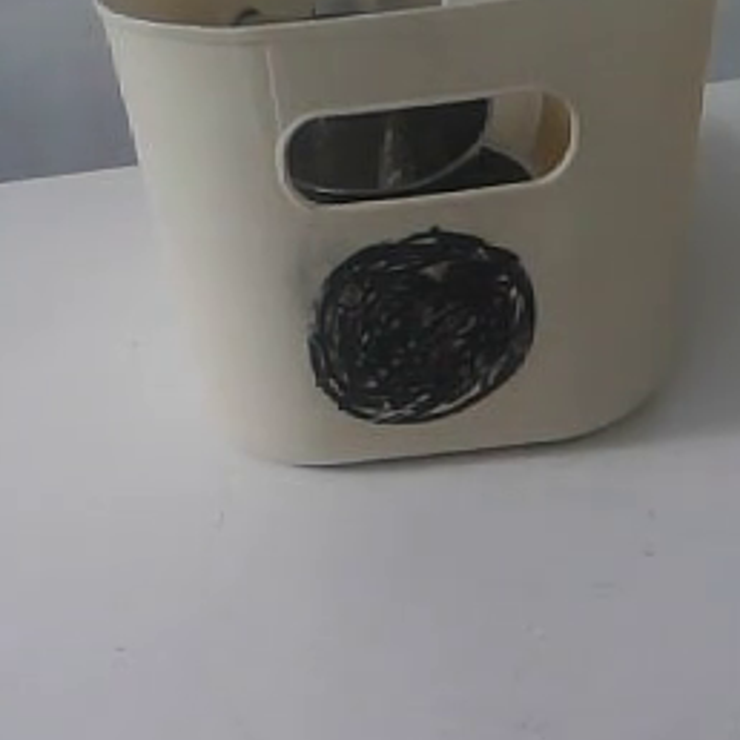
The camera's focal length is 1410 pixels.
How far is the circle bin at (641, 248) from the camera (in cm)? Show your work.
Real size ≈ 15.5 cm
Edge pixels: (159, 213), (689, 213)
Size in the image = 689 − 159 = 530 px
Depth = focal length × real size ÷ size in the image = 1410 × 15.5 ÷ 530 = 41.2 cm
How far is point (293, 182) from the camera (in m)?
0.392
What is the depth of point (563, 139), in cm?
39.3
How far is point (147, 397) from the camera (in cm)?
50.9
